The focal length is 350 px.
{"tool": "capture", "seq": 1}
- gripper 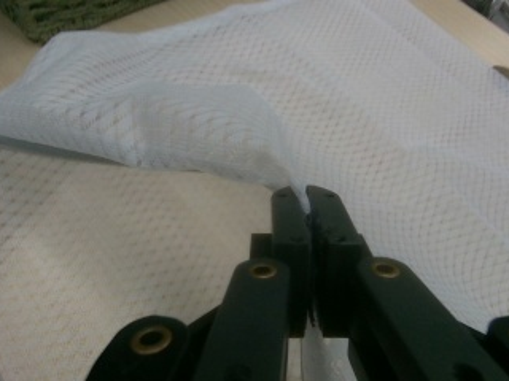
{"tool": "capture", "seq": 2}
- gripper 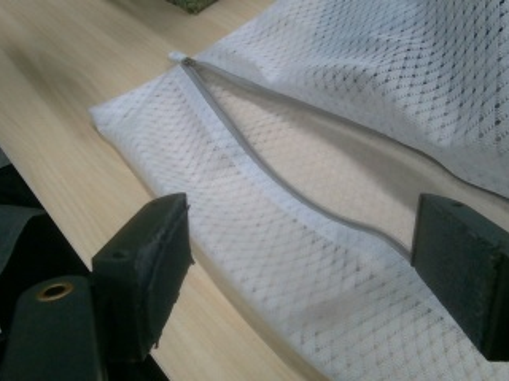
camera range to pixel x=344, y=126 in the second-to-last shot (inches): 9.9
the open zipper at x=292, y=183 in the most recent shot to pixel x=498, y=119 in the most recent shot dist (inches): 4.1
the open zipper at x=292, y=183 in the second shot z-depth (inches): 7.9
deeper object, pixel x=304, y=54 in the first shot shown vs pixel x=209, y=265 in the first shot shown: pixel x=304, y=54 in the first shot shown
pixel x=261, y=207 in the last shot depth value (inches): 7.6
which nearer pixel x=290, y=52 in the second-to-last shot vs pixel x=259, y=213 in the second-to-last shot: pixel x=259, y=213 in the second-to-last shot
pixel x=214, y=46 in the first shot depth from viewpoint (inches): 10.6
